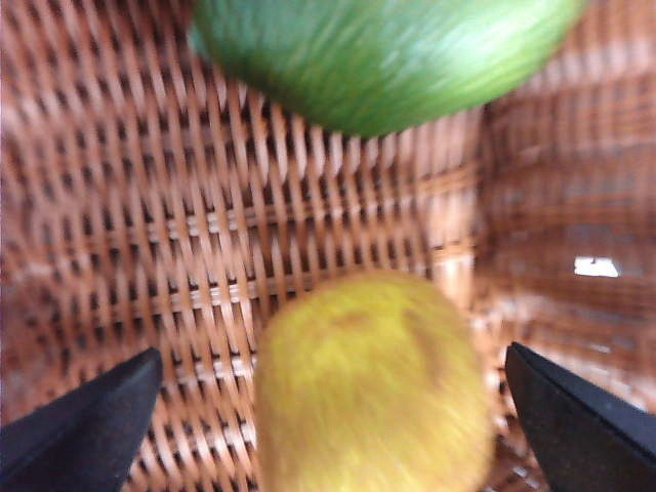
Where is the green fruit at (383, 56) left-right relative to the gripper fingers, and how far? No need to be exact.
8 mm right.
Could you work out how far sideways the hand has to go to line up with the yellow-brown fruit at (375, 396)? No need to be exact.
7 mm right.
distance camera the green fruit at (383, 56)
A. 43 mm B. 21 mm C. 10 mm D. 89 mm
D
